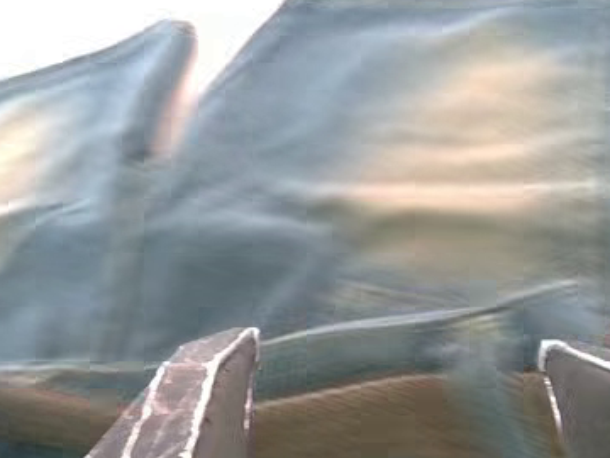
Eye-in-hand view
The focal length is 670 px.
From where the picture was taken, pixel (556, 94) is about 279 millimeters away.
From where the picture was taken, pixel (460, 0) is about 353 millimeters away.
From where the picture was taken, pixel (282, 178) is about 288 millimeters away.
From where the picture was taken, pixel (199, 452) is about 61 millimeters away.
